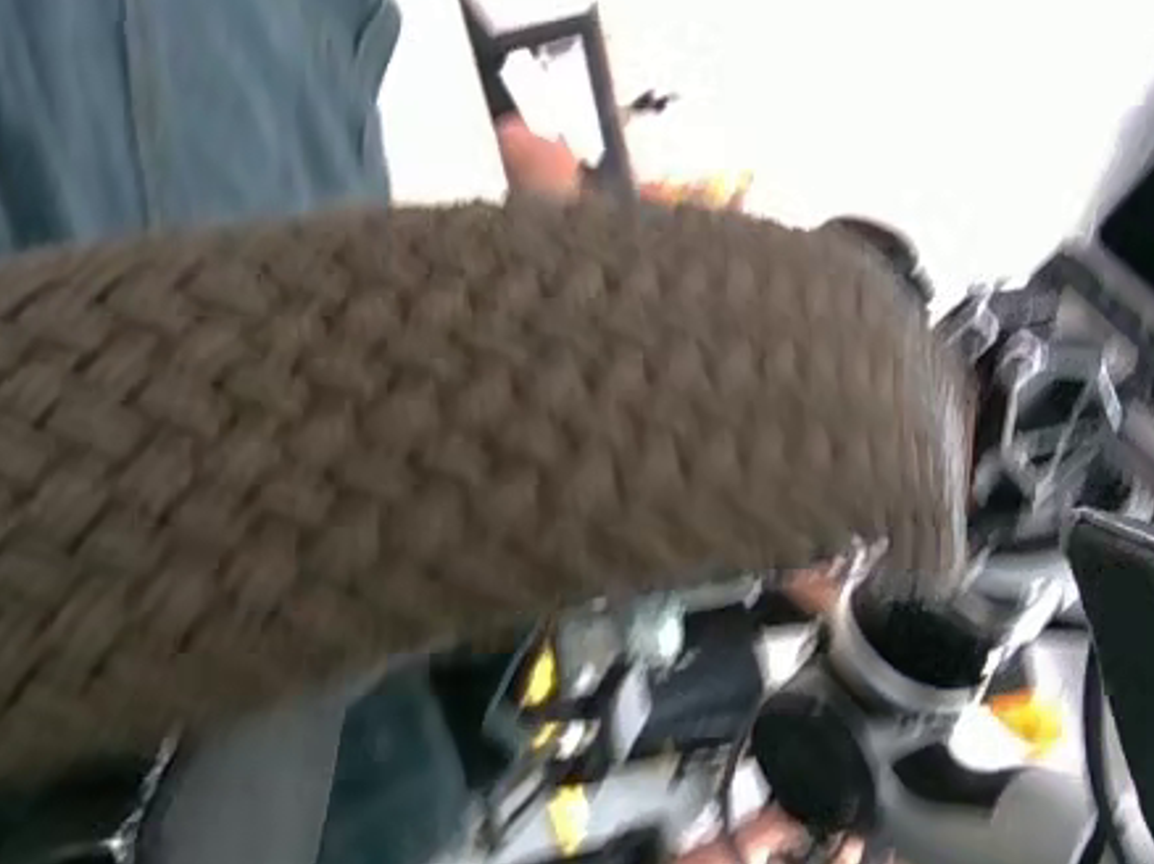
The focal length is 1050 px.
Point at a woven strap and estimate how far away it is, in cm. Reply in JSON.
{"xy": [325, 430], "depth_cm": 6.6}
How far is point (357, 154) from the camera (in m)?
0.377
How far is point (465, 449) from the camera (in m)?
0.067
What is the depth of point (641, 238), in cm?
7.4
